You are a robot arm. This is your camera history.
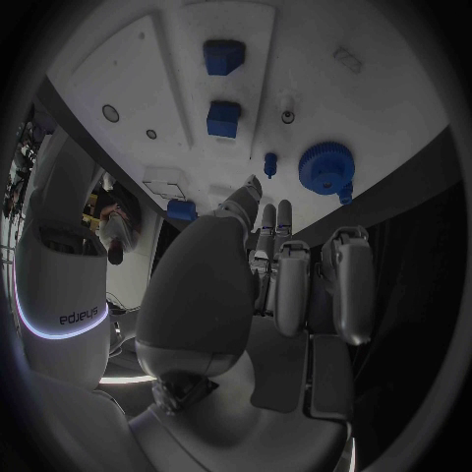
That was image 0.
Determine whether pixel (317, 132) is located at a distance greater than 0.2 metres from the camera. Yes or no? no
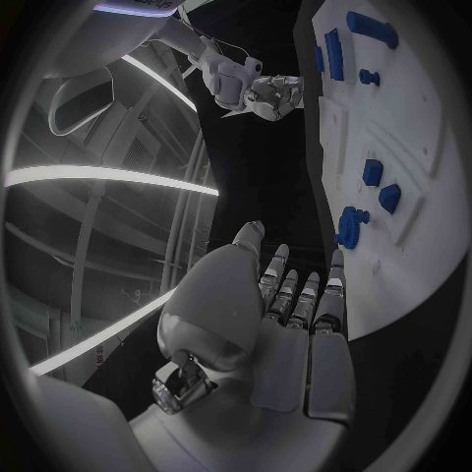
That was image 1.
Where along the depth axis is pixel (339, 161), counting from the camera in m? Approximately 0.177 metres.
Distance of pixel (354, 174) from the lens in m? Depth: 0.142 metres.
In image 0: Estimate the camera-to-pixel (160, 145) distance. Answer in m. Around 0.119 metres.
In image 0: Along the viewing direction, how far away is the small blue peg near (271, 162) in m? 0.120 metres.
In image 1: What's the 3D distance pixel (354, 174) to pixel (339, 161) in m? It's about 0.047 metres.
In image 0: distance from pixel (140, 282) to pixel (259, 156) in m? Looks like 1.714 metres.
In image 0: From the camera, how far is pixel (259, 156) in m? About 0.129 metres.
